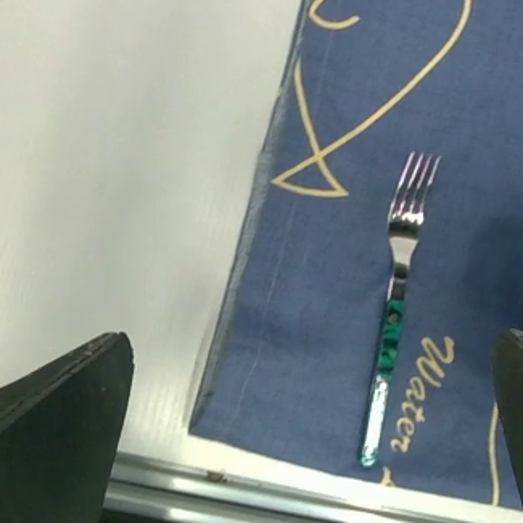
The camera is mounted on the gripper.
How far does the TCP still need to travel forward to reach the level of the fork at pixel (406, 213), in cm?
About 21.9 centimeters.
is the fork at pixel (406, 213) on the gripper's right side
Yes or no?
Yes.
